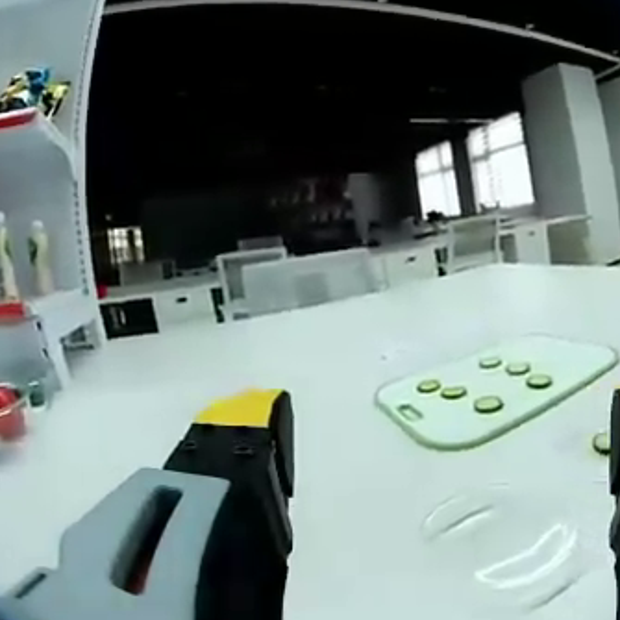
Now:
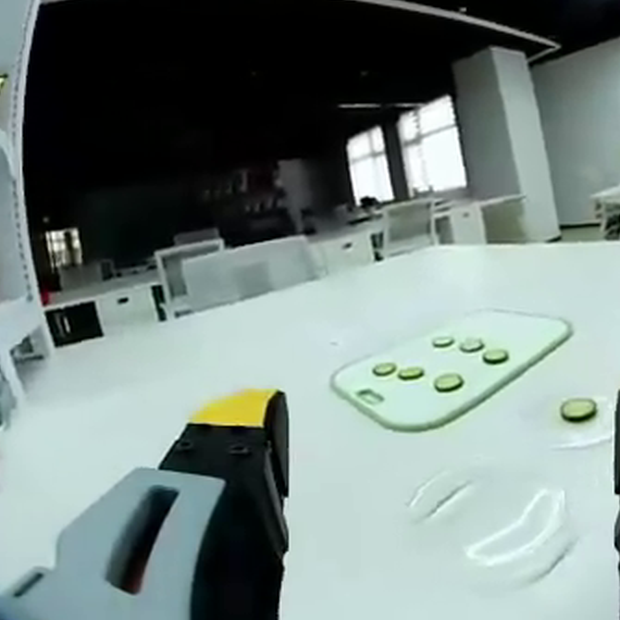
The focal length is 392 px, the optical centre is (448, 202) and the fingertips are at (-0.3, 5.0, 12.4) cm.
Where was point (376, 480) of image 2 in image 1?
[401, 493]
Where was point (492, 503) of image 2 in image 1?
[511, 529]
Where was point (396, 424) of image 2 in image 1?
[432, 442]
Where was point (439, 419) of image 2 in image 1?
[474, 439]
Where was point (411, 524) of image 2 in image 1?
[426, 541]
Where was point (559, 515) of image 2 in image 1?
[570, 547]
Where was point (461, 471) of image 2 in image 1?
[486, 493]
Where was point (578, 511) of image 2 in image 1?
[589, 545]
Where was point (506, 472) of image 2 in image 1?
[529, 499]
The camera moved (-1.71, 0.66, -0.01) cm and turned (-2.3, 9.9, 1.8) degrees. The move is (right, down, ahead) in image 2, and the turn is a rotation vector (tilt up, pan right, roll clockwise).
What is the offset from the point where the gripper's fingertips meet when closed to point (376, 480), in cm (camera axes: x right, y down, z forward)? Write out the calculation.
In image 1: (401, 493)
Lens distortion: too large to triangulate
Estimated depth ~ 24.8 cm
Right of the camera ~ -5.6 cm
Down from the camera ~ 21.8 cm
From the fingertips = (right, down, depth) - fingertips = (-5.6, 21.8, 24.8) - (-0.3, 5.0, 12.4) = (-5.3, 16.8, 12.4) cm
Between the fingers? no
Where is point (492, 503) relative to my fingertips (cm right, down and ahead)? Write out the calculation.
In image 1: (511, 529)
Lens distortion: too large to triangulate
Estimated depth ~ 20.7 cm
Right of the camera ~ 3.0 cm
Down from the camera ~ 20.4 cm
From the fingertips = (right, down, depth) - fingertips = (3.0, 20.4, 20.7) - (-0.3, 5.0, 12.4) = (3.3, 15.4, 8.3) cm
Between the fingers? no
